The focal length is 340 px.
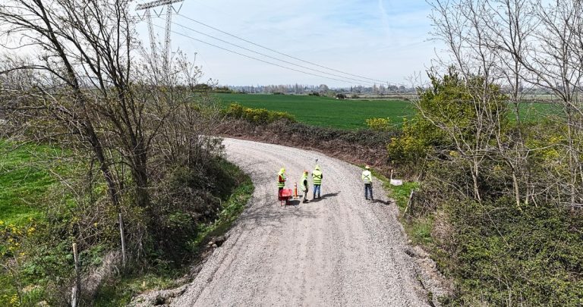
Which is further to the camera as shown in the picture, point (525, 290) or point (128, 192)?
point (128, 192)

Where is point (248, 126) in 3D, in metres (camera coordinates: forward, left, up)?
(31.27, 3.91, 2.42)

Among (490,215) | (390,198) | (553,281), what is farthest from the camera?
(390,198)

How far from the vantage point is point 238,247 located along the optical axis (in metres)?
11.1

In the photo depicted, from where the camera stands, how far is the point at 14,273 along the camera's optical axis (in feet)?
22.9

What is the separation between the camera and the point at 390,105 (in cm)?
6081

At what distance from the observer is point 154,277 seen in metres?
9.79

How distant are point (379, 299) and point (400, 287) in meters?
0.80

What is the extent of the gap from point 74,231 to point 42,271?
1.88 metres

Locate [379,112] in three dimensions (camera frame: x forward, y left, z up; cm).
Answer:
(4841, -1237, 578)

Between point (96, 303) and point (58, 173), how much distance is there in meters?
3.65

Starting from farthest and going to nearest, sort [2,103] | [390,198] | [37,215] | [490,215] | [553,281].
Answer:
[390,198] > [37,215] > [490,215] > [2,103] > [553,281]

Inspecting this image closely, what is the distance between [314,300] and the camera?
8.35 meters

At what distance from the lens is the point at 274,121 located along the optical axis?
29.8m

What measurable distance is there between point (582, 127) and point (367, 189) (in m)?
8.63

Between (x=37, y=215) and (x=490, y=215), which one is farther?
(x=37, y=215)

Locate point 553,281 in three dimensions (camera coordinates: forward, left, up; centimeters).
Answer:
(676, -515, -253)

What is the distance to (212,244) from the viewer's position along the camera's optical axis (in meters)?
11.7

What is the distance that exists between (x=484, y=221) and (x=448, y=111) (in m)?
6.60

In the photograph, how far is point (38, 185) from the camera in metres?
16.0

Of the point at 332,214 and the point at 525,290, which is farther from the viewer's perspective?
the point at 332,214

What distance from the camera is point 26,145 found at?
8.84 meters

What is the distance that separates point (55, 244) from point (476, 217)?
42.8ft
